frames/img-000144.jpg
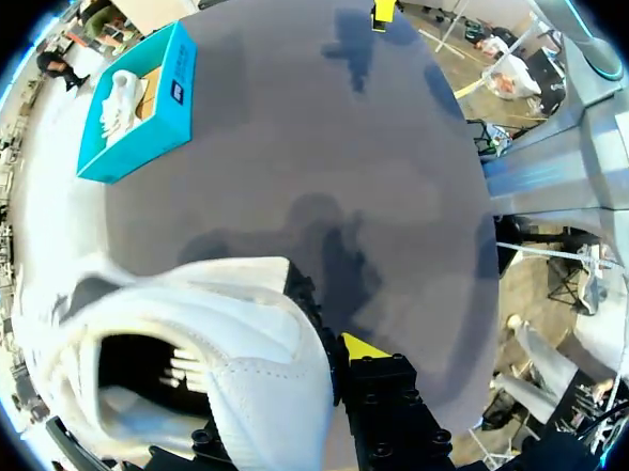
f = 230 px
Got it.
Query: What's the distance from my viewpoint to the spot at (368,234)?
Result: roughly 0.416 m
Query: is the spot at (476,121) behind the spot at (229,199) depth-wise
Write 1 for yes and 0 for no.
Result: 1
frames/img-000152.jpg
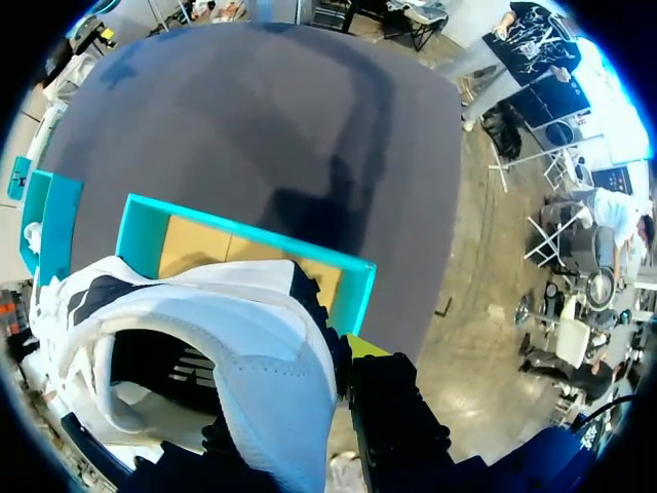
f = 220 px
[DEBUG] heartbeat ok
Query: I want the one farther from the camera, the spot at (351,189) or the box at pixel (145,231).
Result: the spot at (351,189)
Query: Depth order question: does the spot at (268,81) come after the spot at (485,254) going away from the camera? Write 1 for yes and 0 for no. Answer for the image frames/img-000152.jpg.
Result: 0
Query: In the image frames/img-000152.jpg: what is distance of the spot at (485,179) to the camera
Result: roughly 1.392 m
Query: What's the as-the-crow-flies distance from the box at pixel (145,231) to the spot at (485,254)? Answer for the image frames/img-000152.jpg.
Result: roughly 1.932 m
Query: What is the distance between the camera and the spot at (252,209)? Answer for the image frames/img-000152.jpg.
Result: roughly 0.376 m
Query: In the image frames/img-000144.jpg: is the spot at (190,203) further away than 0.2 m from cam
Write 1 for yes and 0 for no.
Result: 1
